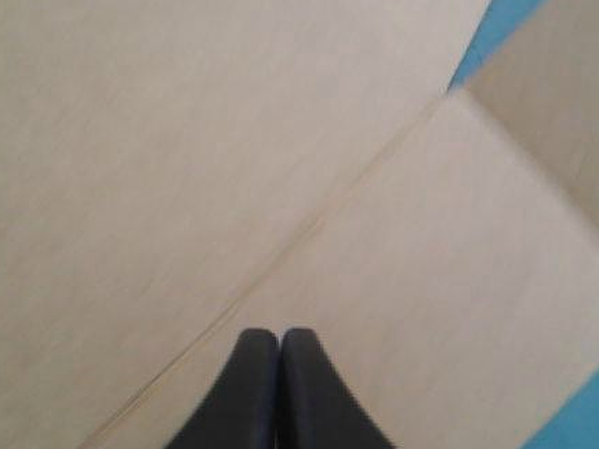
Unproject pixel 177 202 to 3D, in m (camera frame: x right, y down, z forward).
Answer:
(-0.046, -0.008, 0.252)

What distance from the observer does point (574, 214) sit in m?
0.252

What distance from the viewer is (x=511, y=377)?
244 millimetres

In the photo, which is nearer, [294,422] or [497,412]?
[294,422]

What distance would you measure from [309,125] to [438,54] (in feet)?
0.183

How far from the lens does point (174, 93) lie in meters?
0.258

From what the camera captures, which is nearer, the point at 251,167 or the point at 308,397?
the point at 308,397

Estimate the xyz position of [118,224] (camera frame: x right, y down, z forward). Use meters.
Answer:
(-0.068, 0.000, 0.251)

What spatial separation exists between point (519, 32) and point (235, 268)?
139 mm

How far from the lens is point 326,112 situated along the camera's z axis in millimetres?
257

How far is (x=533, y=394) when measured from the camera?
243 millimetres

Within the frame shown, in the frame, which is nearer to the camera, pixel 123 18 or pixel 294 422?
pixel 294 422

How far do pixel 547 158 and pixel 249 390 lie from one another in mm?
192

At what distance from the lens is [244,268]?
24.9cm

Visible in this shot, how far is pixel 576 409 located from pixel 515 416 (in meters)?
0.021

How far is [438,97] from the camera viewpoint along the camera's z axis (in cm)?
25.8

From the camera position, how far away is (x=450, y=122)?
0.256 meters

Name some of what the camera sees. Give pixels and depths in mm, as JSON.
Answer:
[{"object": "board", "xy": [108, 148], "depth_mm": 255}]
